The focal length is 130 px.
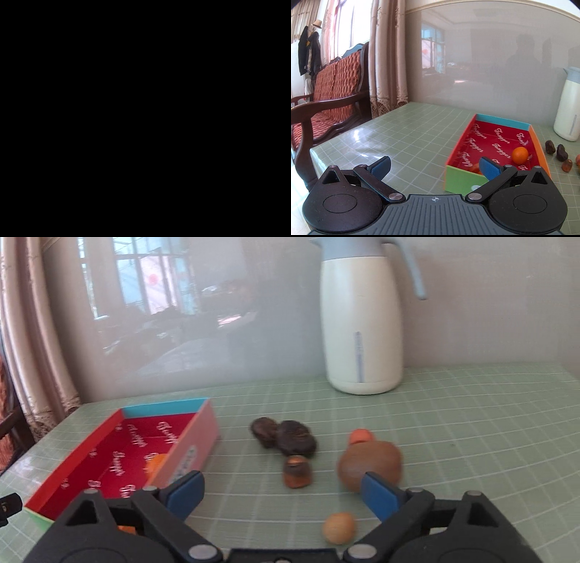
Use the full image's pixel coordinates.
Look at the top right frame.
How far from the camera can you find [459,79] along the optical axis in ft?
1.92

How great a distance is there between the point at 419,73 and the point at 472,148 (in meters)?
0.52

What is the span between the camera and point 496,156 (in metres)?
0.28

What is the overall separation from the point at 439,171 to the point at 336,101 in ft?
2.01

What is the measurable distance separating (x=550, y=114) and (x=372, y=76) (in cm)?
86.4

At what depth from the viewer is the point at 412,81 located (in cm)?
71.0

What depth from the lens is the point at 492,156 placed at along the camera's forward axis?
280 mm

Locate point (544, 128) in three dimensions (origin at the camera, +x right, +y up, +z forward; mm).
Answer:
(427, -15, 405)

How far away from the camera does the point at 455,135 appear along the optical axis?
0.38m

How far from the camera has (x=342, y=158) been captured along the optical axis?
254 millimetres

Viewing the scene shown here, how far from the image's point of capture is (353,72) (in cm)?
70.4

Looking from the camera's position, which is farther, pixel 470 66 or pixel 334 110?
pixel 334 110

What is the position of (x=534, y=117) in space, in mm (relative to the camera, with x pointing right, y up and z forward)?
(425, 35, 465)

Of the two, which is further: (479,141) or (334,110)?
(334,110)

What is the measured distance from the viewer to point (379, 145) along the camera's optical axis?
0.32 m

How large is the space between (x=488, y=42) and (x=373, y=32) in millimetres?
560

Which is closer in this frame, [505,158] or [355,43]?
[505,158]
